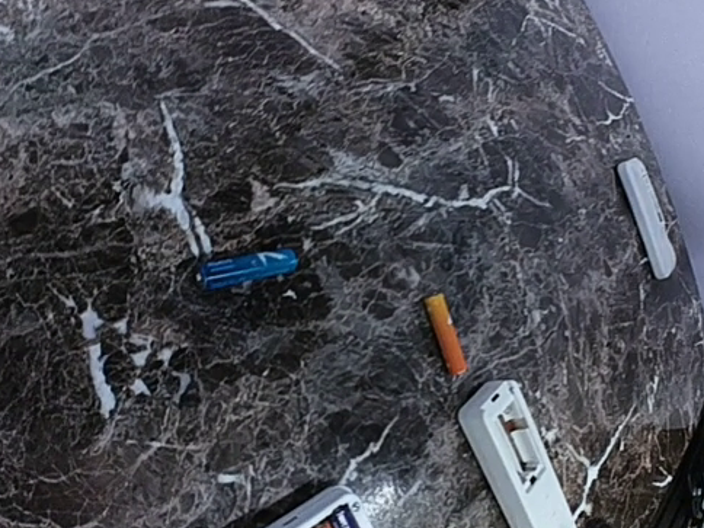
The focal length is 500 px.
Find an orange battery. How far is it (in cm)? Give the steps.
Position in the image: (437, 309)
Endpoints: (433, 296), (459, 374)
Size in the image = √((459 - 433)² + (374 - 296)²) = 82 px
True size ≈ 4.3 cm
Depth = focal length · true size / size in the image = 500 · 4.3 / 82 = 26.2 cm
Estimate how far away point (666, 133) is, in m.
0.628
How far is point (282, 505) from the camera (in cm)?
18.8
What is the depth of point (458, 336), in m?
0.272
